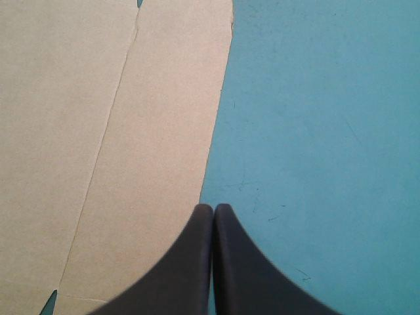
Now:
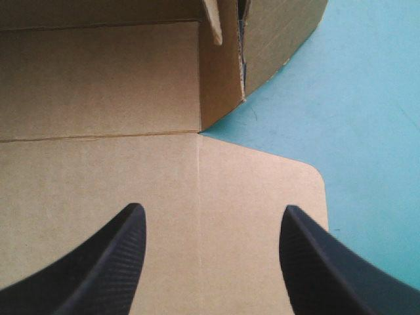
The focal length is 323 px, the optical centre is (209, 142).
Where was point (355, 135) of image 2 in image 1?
[306, 134]
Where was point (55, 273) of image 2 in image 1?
on the gripper
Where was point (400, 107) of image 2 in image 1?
[343, 121]
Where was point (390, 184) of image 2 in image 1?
[326, 177]
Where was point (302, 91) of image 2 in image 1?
[271, 92]
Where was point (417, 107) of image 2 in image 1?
[356, 123]
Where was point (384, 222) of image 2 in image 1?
[317, 206]
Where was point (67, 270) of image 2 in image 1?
on the gripper
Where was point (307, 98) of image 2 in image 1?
[275, 98]
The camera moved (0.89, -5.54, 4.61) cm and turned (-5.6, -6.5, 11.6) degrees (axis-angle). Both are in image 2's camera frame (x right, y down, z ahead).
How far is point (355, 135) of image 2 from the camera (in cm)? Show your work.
Match in image 1: (306, 134)
Lens distortion: small
Without the rotation = (306, 134) rotated by (5.6, 6.5, -11.6) degrees = (341, 77)
Parallax in y = 77 - 135 = -58 px
Pixels from centre = 77 - 142 = -65 px
Depth = (focal length × move down - pixels from centre × move ahead) / parallax = (323 × (-5.54) - (-65) × 4.61) / (-58) = (-1789.42 - (-299.65)) / (-58) = -1489.77 / (-58) = 25.7 cm
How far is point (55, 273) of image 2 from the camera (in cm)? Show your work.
Match in image 1: it moves with the camera, so can't triangulate
Estimated depth ≈ 7.4 cm
